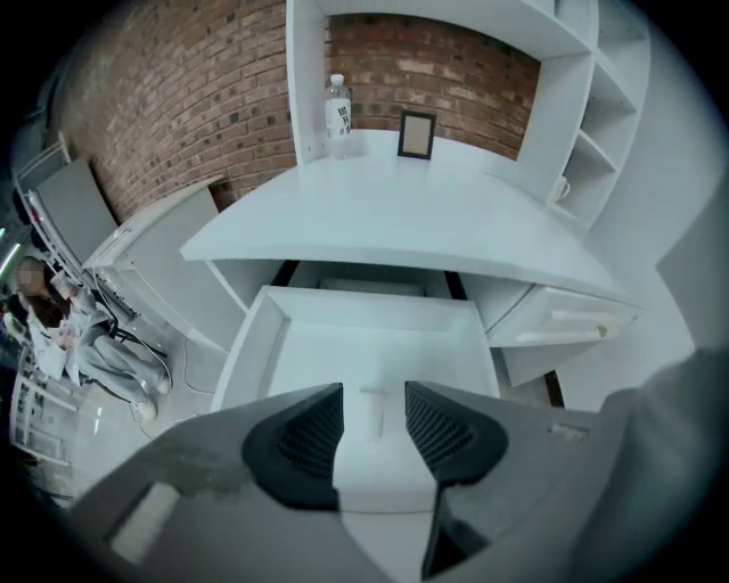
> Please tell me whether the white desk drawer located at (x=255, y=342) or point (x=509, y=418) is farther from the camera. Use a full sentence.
Of the two, the white desk drawer located at (x=255, y=342) and point (x=509, y=418), the farther is the white desk drawer located at (x=255, y=342).
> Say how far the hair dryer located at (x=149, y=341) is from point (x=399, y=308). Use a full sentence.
I don't see the hair dryer anywhere in the frame.
